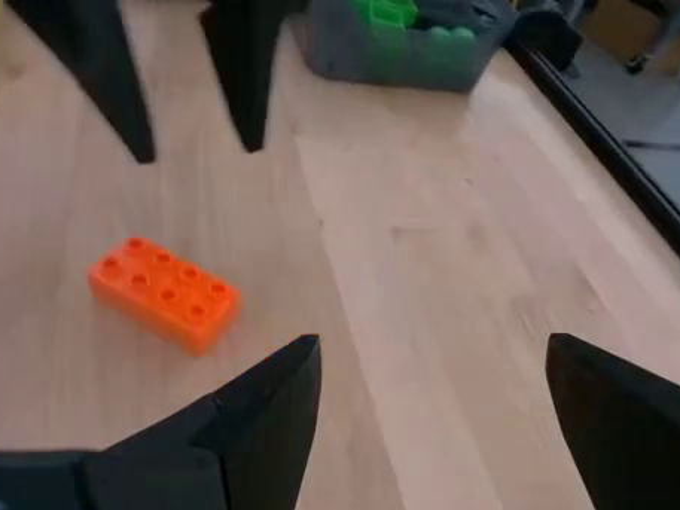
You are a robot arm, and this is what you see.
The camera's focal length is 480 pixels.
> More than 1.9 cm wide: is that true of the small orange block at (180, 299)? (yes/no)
yes
